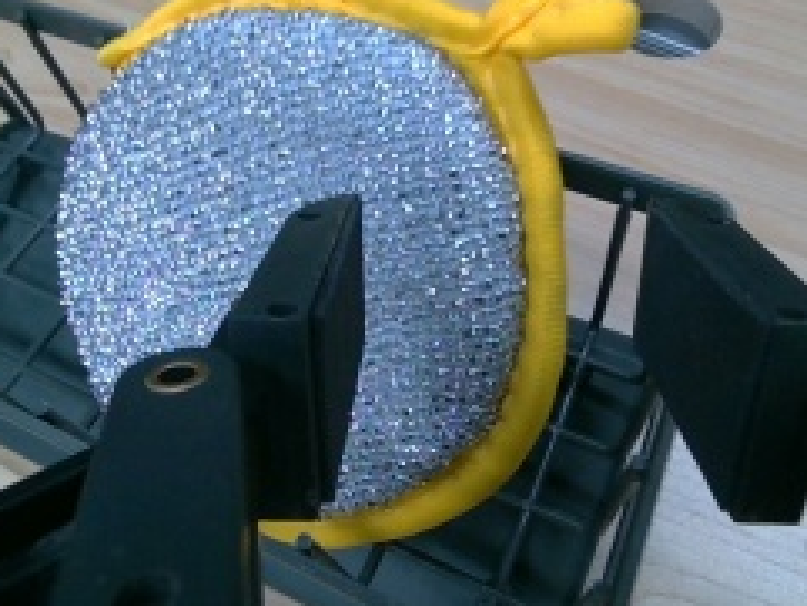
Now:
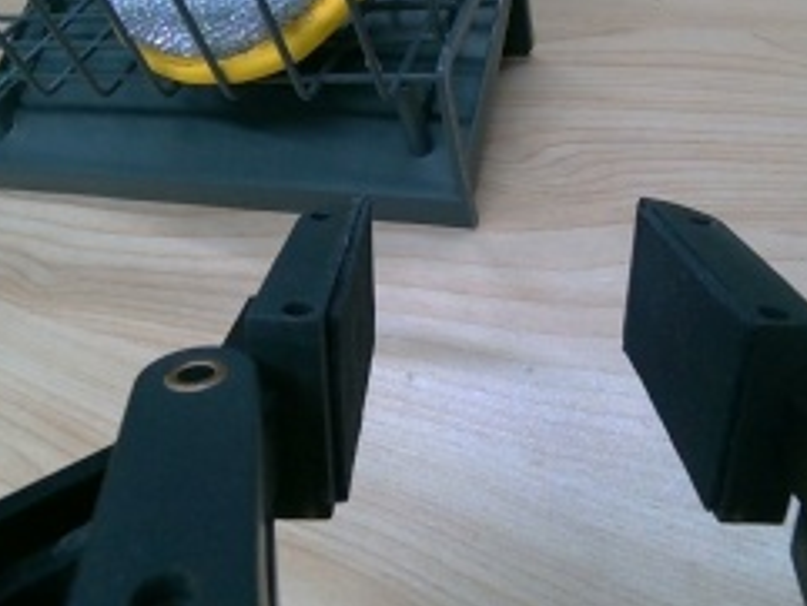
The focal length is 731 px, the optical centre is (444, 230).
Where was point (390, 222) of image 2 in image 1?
out of view
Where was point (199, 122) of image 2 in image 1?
hidden
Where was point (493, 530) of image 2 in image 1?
out of view
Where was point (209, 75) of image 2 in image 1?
hidden
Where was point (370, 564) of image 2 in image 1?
out of view
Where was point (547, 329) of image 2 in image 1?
out of view
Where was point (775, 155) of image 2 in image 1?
out of view
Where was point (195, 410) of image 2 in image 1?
on the gripper
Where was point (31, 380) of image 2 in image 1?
out of view
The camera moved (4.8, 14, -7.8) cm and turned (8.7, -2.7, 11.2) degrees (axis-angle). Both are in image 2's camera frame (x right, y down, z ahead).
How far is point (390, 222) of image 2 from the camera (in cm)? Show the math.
Same point in image 1: out of view, so can't triangulate
Depth ≈ 24.5 cm
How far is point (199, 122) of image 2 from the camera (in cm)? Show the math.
Same point in image 1: hidden, so can't triangulate
Depth ≈ 27.2 cm
